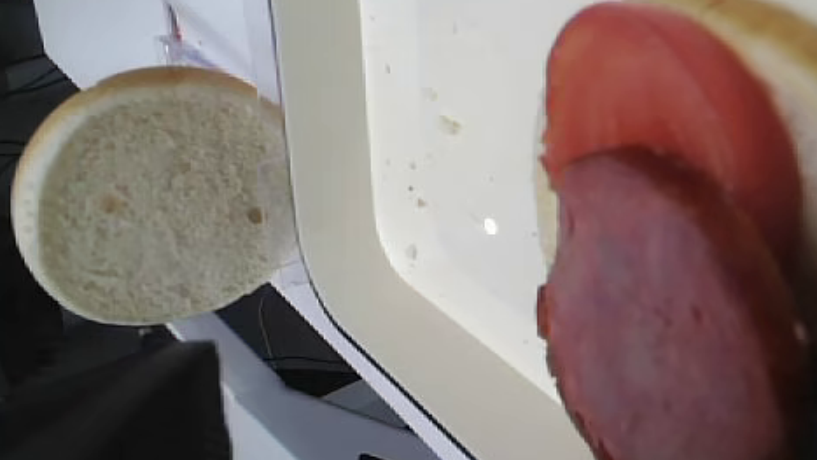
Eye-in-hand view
In image terms, the vertical direction the patty must move to reach the tomato seen at column 651, row 102 is up.
Increasing the gripper's distance from the tomato seen at column 651, row 102 requires a lateral move to the left.
Compared with the jaws, the patty is further to the right in the image.
